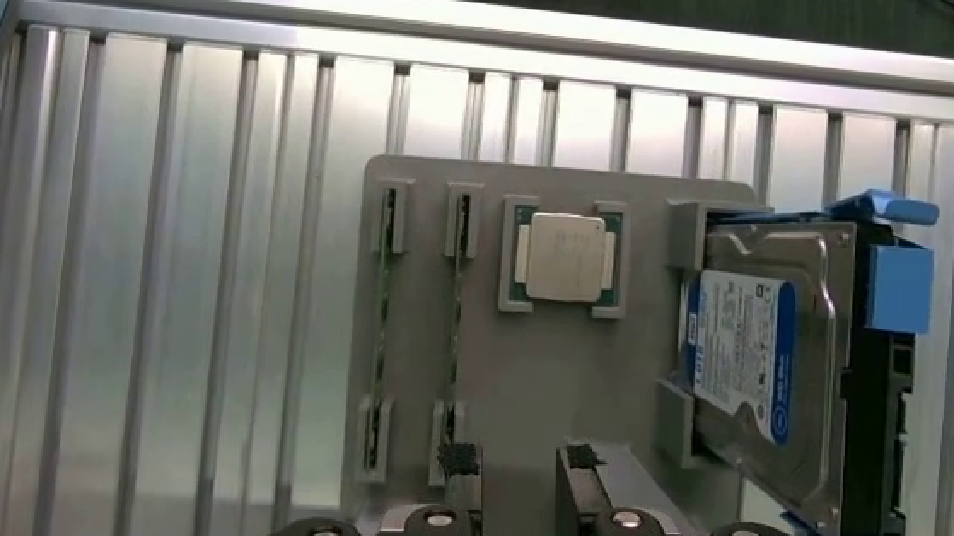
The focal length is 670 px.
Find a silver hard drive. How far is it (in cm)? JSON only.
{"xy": [762, 361], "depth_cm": 25.8}
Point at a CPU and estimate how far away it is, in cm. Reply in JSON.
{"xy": [560, 258], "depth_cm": 33.7}
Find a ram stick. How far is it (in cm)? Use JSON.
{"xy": [456, 342], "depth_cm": 34.2}
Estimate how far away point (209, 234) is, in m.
0.346
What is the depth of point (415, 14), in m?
0.357
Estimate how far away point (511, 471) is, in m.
0.345
